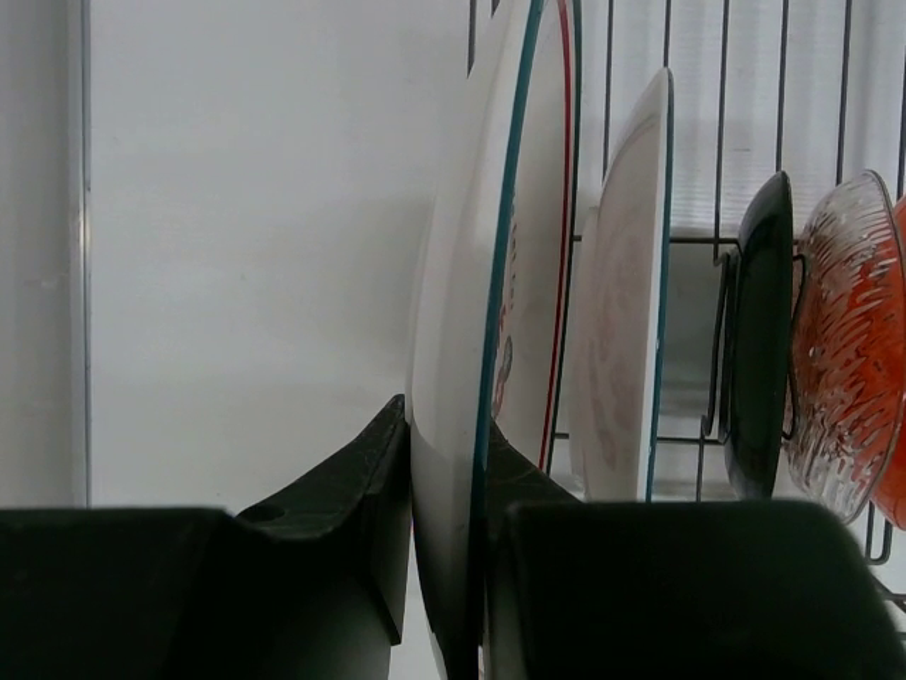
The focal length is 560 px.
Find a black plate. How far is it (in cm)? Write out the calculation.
Position in the image: (759, 329)
Edges: (728, 334), (789, 335)
Size in pixels = √((789 - 728)² + (335 - 334)²) = 61 px
True size ≈ 2.3 cm
Depth = focal length · true size / size in pixels = 560 · 2.3 / 61 = 21.1 cm
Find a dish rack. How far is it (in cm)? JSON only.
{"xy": [823, 119], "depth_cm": 30.6}
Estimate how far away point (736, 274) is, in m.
0.217
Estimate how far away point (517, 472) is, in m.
0.092
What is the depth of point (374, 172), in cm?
33.1
